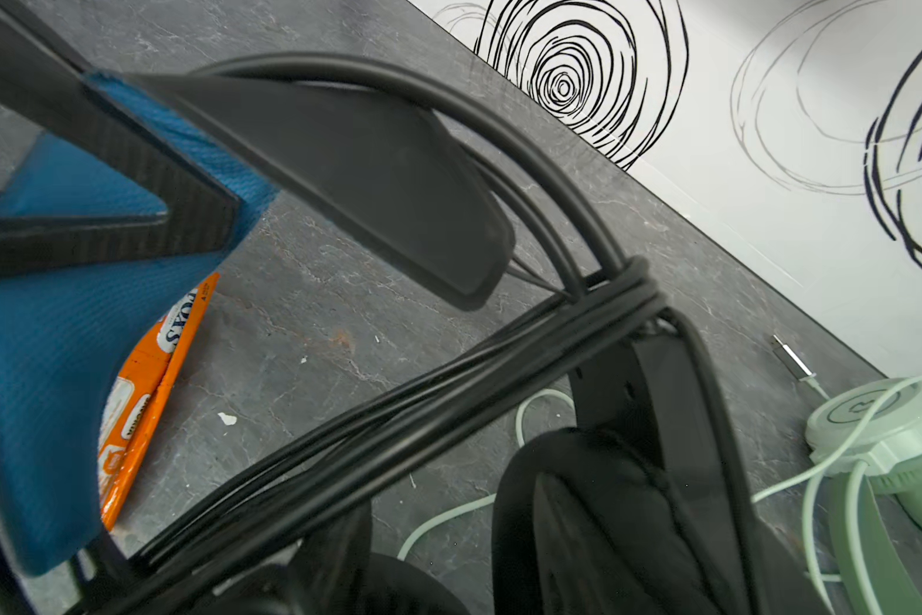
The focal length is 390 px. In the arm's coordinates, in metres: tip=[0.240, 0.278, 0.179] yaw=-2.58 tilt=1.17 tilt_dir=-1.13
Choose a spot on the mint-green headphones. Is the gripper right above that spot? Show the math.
Mint-green headphones: at (908, 436)
Going straight down, the gripper lands at: (366, 563)
Offset right in the image ≈ 0.372 m
Offset up in the image ≈ 0.069 m
Image right, in the arm's axes = (cos(yaw), sin(yaw)) = (cos(-2.58), sin(-2.58)) = (-0.846, -0.533)
Image up, in the arm's axes = (-sin(yaw), cos(yaw)) = (0.533, -0.846)
Move = offset right × image right + offset up × image up = 0.372 × (-0.846, -0.533) + 0.069 × (0.533, -0.846) = (-0.278, -0.257) m
Goal = tip + move = (0.240, 0.278) + (-0.278, -0.257) = (-0.038, 0.021) m
Distance to move = √((-0.278)² + (-0.257)²) = 0.379 m
Lined up (within 0.02 m)? 0.379 ≥ 0.02, so no
